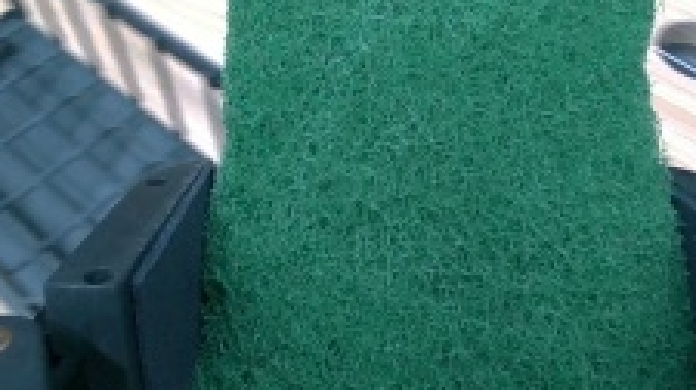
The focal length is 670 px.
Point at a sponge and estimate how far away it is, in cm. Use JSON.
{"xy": [446, 366], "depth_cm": 7.7}
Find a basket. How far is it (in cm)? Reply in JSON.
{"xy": [7, 88], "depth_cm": 29.1}
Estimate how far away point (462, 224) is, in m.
0.077
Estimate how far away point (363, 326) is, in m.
0.078
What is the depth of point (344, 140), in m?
0.079
